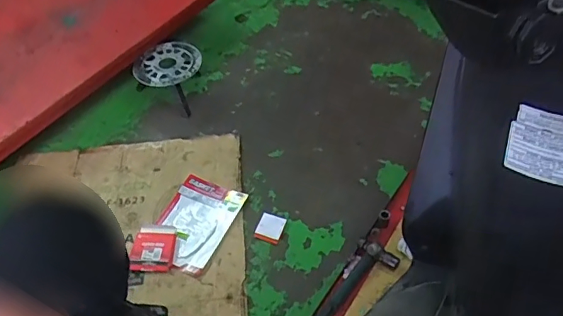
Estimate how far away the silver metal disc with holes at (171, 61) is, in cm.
158.0
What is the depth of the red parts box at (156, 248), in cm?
127.8
